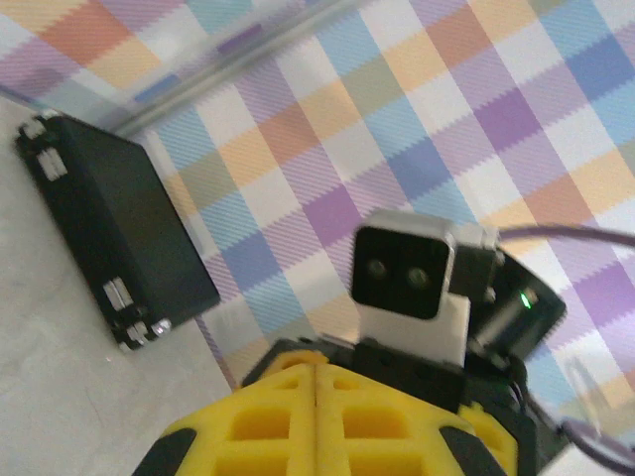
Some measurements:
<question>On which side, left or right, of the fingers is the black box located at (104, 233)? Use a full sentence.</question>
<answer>Measured against the claw, the black box located at (104, 233) lies left.</answer>
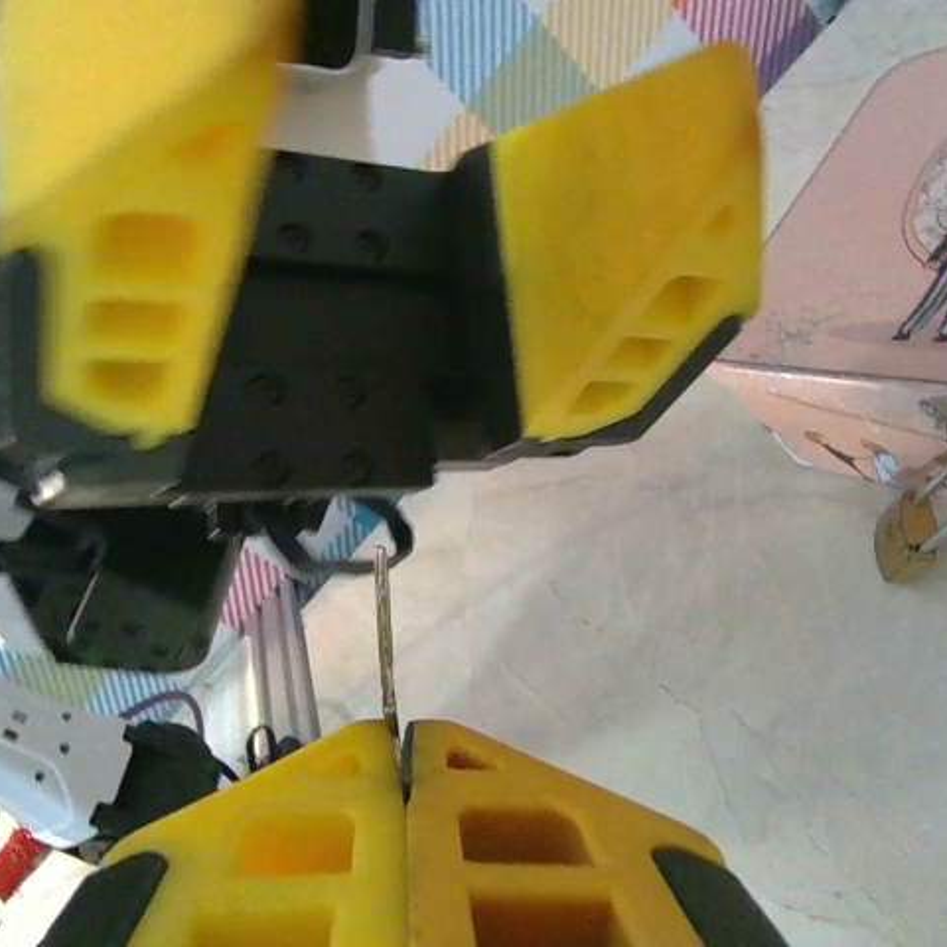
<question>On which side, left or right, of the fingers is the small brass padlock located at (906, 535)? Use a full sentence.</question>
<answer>Measured against the claw, the small brass padlock located at (906, 535) lies right.</answer>
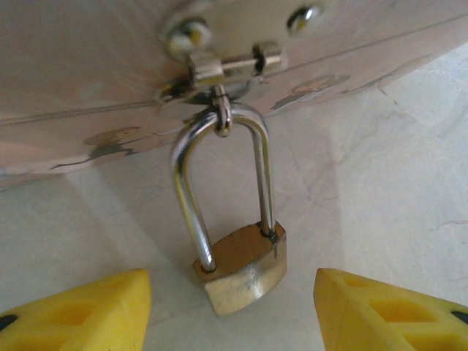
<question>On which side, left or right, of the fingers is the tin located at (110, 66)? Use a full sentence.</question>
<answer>Measured against the claw, the tin located at (110, 66) lies left.</answer>
